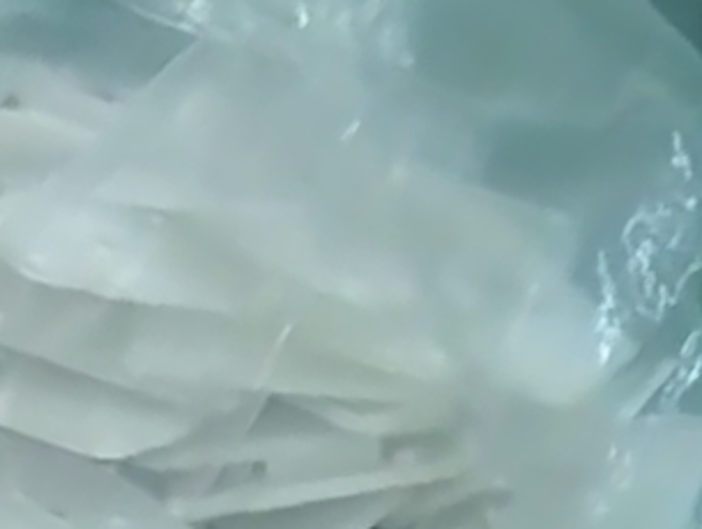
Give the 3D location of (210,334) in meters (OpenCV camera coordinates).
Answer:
(-0.030, 0.015, 0.337)

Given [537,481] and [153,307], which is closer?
[537,481]

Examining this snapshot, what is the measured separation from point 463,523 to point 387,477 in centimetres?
2.0

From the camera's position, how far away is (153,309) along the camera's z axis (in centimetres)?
33.9

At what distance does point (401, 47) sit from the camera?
0.342 m

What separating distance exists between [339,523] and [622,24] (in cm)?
11.8

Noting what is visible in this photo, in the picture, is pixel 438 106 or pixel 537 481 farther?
pixel 438 106

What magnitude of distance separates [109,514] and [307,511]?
4.2 centimetres

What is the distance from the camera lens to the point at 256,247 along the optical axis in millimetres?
351

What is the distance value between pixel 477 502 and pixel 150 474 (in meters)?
0.070

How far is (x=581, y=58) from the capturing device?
323 mm

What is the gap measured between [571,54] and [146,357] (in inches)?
4.38

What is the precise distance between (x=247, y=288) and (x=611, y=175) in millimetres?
86

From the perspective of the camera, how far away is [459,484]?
1.041 ft

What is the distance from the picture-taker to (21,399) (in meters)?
0.332

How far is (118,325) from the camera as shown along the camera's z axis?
0.336 meters

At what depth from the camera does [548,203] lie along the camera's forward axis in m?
0.362

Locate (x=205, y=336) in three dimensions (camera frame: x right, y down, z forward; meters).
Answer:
(-0.031, 0.016, 0.337)

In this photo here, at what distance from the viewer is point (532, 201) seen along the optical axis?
1.193ft

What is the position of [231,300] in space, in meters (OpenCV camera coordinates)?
(-0.026, 0.008, 0.340)
